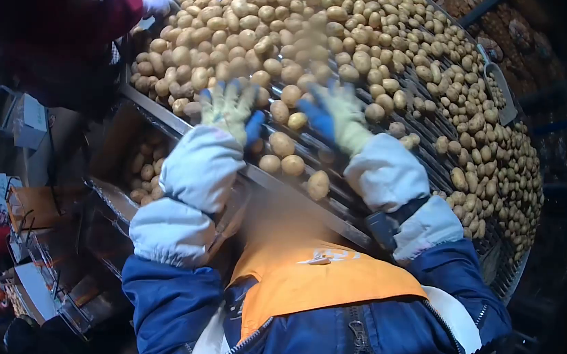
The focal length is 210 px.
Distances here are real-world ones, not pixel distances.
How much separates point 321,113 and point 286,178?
0.541ft

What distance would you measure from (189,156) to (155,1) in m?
0.52

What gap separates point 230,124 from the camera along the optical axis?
0.35m

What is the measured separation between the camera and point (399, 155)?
29.0cm

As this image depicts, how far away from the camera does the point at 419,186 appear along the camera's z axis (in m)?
0.28

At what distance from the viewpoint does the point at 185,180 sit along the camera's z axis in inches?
10.65

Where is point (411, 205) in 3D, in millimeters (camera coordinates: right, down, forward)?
(200, 46, 284)

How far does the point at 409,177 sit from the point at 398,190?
27mm

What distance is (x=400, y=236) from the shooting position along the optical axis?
11.31 inches

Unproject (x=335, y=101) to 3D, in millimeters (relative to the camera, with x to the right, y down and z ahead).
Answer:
(100, -140, 372)

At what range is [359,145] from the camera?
34.3cm

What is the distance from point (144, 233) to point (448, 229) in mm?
431

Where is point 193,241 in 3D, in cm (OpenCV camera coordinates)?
(-12.4, 9.2, 26.6)

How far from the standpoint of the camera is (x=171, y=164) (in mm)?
274

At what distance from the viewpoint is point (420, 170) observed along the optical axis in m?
0.29

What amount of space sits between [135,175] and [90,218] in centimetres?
29.6

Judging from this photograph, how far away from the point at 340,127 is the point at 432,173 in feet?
1.22

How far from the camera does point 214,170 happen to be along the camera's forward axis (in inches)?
11.32
